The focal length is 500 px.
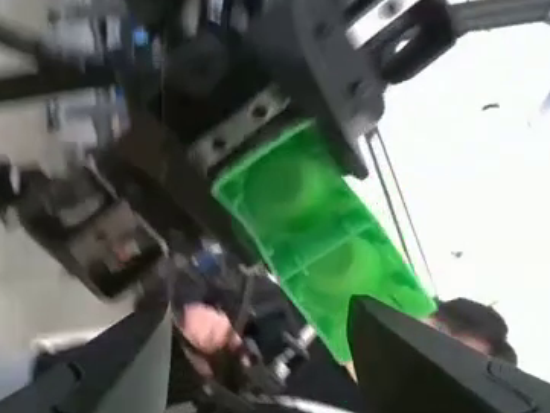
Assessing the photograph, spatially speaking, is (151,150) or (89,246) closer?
(151,150)

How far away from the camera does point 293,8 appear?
16.8cm

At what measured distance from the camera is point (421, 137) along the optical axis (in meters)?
3.243

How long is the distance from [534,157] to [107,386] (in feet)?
9.562

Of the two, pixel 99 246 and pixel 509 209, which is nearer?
pixel 99 246

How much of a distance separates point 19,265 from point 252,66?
3.110m

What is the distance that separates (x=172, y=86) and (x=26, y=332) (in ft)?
10.009

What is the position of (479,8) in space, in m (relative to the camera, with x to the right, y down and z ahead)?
(0.235, -0.231, 0.619)

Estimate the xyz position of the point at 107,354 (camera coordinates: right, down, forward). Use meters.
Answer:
(-0.026, 0.023, 0.073)

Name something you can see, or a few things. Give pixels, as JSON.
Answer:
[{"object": "green brick", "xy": [256, 160]}]

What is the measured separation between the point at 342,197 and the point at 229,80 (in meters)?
0.082

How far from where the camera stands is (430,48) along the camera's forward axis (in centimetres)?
21.0

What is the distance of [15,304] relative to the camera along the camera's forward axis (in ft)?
8.869

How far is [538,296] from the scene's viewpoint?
253.0 centimetres

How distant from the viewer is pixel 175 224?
18.8 centimetres

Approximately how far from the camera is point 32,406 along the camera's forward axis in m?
0.057

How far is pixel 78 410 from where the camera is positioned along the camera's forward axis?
0.185 feet
